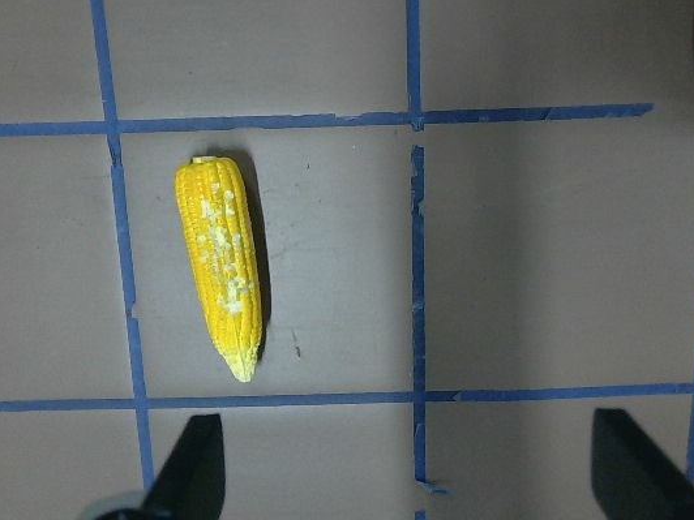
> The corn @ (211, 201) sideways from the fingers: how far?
For the corn @ (211, 201): 0.120 meters left.
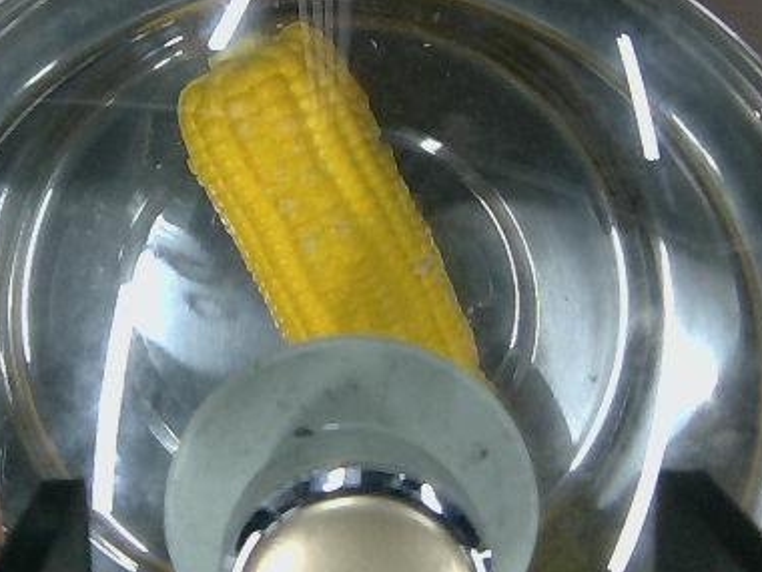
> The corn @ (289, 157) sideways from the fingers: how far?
For the corn @ (289, 157): 0.014 meters left.
